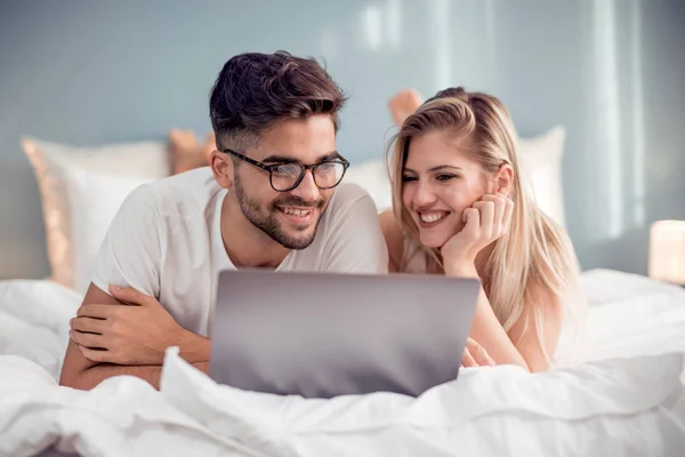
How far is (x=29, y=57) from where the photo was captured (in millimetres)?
2857

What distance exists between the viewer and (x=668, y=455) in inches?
40.7

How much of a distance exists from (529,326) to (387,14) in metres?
1.93

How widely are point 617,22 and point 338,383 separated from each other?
3.08 meters

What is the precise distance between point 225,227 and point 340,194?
0.29 meters

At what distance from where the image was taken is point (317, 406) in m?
1.03

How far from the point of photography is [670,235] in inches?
123

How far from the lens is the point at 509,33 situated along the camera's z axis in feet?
11.2

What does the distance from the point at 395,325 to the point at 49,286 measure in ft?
5.15

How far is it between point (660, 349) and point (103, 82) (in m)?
2.35

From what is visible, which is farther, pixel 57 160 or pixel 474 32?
pixel 474 32

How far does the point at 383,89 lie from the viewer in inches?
127

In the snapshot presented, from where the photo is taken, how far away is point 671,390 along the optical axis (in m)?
1.10

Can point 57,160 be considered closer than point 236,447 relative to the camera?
No

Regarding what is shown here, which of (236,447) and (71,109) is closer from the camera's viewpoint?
(236,447)

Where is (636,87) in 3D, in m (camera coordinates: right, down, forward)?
(1.51, -0.72, 3.58)

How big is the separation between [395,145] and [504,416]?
96 cm

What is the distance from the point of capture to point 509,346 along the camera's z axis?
5.38 feet

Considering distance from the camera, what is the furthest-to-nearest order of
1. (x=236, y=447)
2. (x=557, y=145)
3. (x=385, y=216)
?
(x=557, y=145), (x=385, y=216), (x=236, y=447)

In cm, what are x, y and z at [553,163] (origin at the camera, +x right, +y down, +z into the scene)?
(95, -29, 316)

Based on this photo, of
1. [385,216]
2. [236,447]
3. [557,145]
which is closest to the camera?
[236,447]

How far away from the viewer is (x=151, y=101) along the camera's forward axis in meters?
2.97

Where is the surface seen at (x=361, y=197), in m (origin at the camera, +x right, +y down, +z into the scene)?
(0.05, -0.08, 1.72)
